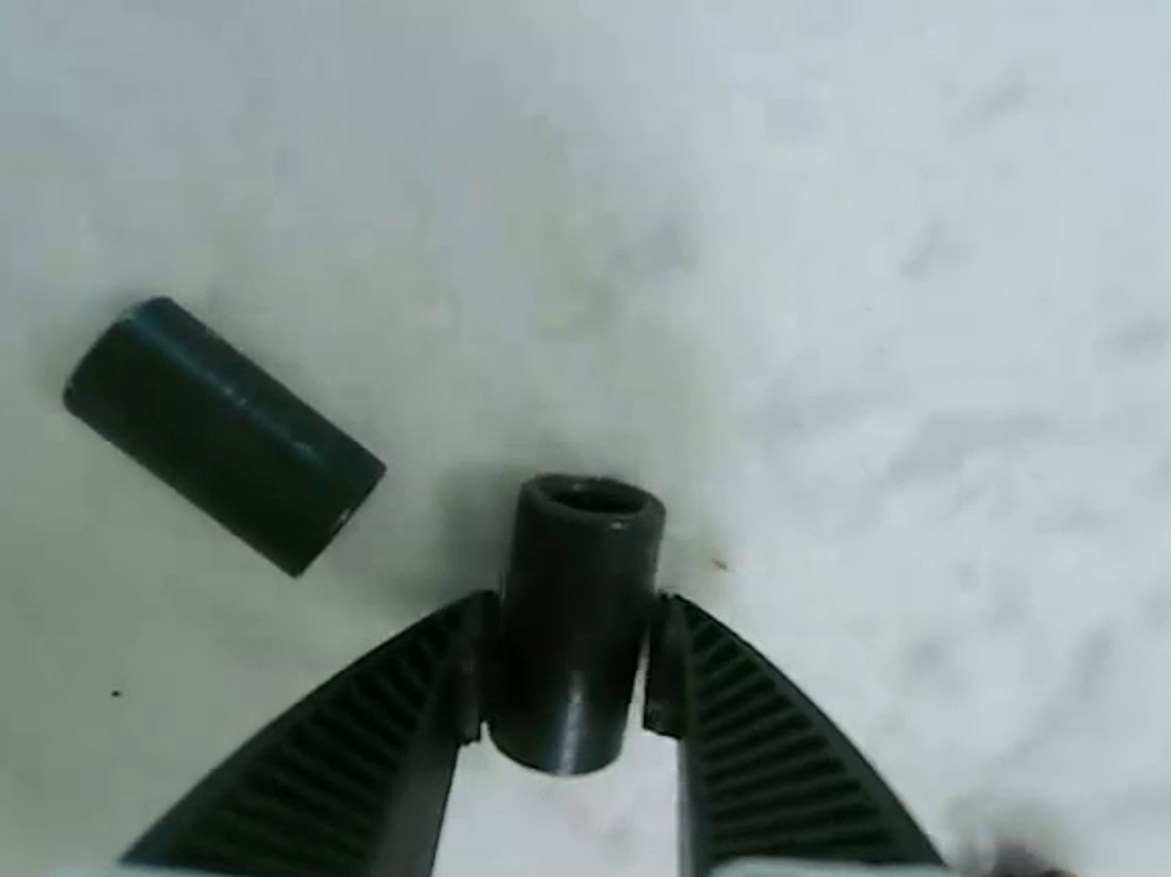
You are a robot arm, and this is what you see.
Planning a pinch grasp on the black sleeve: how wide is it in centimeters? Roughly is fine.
2 centimetres
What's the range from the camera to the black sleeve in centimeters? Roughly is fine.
12 centimetres
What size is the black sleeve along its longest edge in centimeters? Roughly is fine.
4 centimetres
